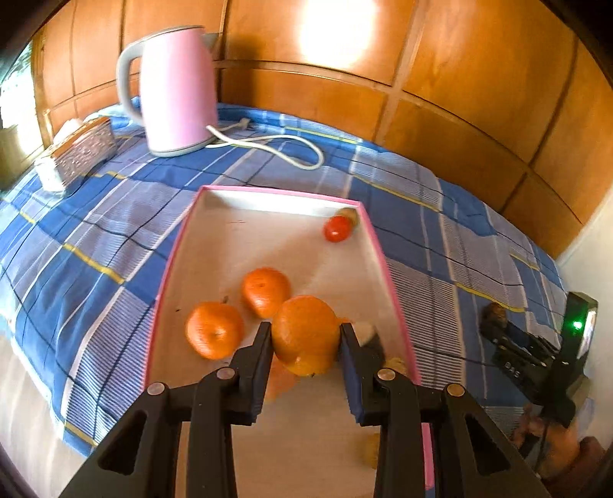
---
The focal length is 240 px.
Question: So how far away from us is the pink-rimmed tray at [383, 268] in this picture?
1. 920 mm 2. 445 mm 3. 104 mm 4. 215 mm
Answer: 4

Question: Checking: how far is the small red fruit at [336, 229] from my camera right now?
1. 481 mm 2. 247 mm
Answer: 2

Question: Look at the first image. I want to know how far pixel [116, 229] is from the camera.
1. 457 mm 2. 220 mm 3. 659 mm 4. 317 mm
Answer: 2

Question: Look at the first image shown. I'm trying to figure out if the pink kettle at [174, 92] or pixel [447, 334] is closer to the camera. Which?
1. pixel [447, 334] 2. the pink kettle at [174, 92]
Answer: 1

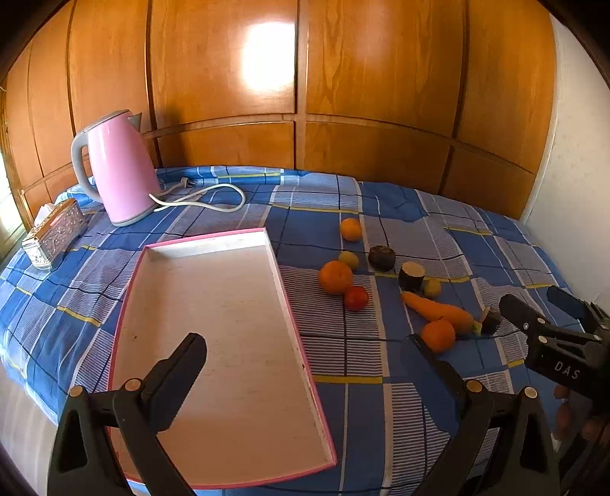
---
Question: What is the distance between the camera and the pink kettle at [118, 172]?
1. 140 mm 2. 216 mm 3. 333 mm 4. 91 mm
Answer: 3

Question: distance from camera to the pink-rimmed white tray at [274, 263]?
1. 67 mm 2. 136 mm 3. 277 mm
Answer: 3

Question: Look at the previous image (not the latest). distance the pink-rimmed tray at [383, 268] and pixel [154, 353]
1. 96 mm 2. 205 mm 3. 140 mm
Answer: 2

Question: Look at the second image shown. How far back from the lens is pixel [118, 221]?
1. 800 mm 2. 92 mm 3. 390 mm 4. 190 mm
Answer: 3

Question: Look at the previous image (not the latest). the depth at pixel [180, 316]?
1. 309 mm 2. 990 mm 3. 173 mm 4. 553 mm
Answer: 3

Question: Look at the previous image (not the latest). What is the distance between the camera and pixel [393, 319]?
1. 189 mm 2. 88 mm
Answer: 1

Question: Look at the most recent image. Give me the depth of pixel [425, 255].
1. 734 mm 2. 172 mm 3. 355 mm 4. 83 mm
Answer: 3

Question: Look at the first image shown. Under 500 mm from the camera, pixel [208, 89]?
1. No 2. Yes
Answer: 2

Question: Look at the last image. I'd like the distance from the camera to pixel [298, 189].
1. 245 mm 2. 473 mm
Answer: 2

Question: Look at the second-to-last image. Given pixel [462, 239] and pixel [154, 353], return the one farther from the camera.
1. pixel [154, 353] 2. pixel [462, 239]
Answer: 2

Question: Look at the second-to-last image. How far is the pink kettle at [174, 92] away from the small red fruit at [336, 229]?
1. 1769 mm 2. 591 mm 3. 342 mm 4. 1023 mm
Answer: 3

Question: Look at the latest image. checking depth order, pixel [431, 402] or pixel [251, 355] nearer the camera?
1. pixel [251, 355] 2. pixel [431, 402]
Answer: 2

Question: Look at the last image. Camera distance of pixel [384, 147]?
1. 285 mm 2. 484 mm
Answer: 2

